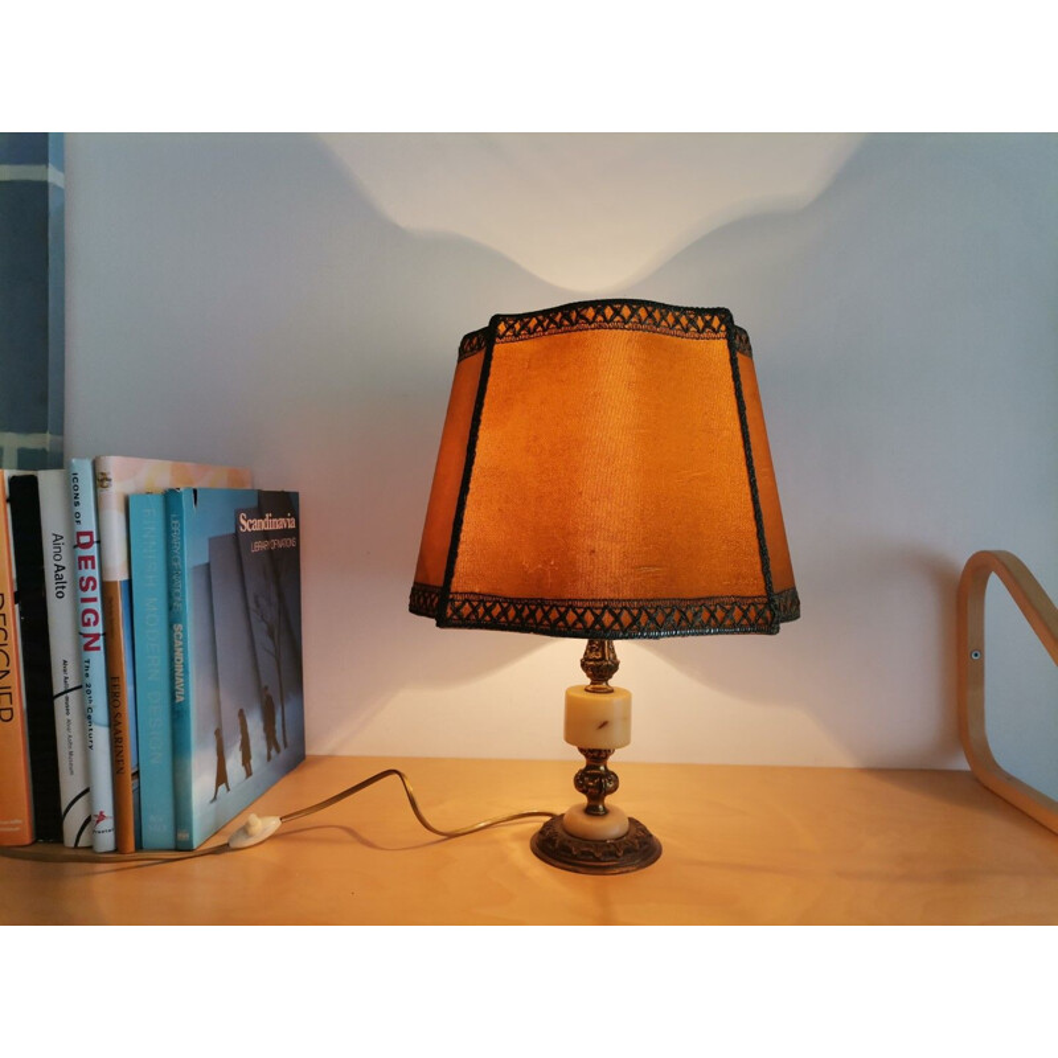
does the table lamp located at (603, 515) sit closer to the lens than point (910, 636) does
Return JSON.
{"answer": true}
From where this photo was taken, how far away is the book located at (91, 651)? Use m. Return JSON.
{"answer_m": 0.788}
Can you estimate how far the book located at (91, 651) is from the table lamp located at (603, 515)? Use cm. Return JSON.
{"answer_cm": 44.6}
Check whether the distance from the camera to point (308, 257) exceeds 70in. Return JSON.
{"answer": false}
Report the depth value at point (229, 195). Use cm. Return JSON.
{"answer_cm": 99.7}
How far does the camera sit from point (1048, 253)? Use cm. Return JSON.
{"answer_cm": 96.1}
